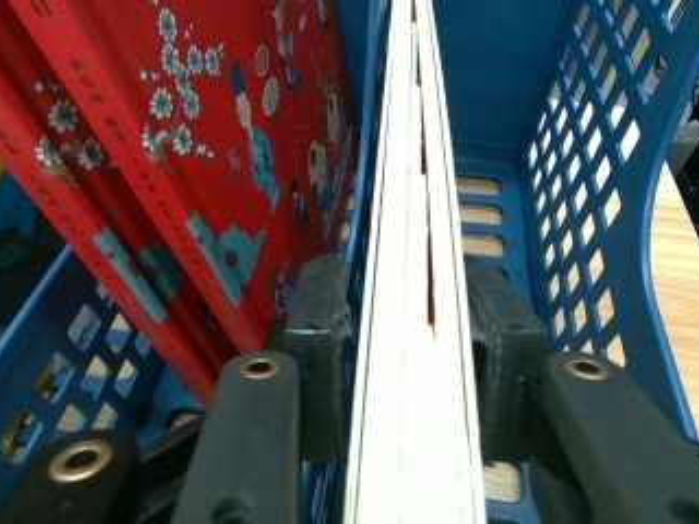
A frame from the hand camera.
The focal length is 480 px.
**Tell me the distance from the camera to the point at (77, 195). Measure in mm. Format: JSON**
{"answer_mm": 102}

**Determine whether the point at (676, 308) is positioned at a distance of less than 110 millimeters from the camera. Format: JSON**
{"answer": false}

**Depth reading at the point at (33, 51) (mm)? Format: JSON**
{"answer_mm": 89}

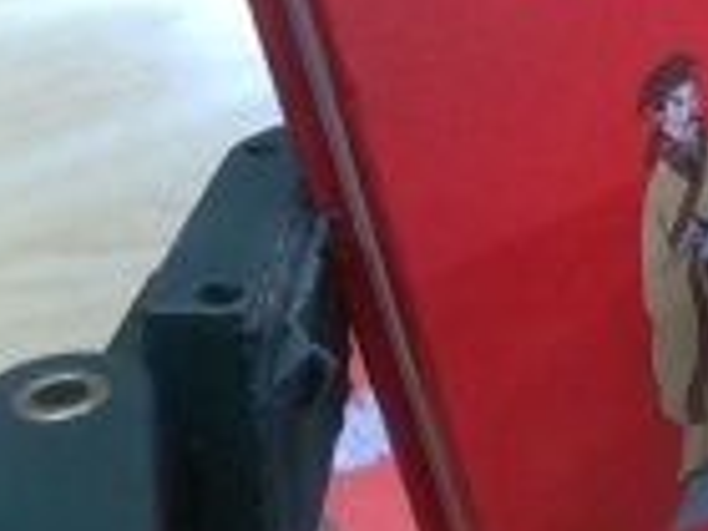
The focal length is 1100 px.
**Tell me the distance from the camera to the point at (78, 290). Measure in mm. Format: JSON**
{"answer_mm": 276}

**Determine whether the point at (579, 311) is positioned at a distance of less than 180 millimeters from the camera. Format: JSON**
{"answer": true}

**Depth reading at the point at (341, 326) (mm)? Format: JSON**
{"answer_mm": 84}

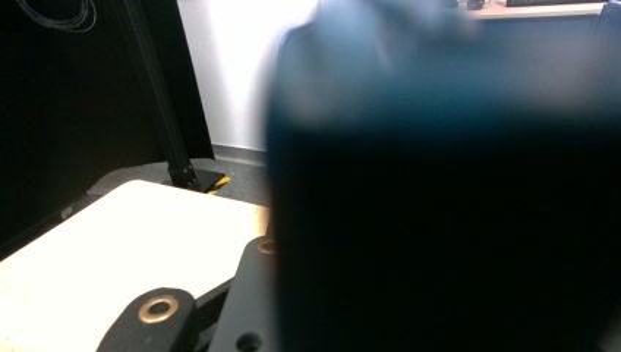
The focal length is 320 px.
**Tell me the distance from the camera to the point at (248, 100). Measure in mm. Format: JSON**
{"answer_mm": 1673}

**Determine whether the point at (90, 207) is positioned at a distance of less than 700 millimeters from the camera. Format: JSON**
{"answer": true}

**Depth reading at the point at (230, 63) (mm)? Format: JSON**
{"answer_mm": 1596}

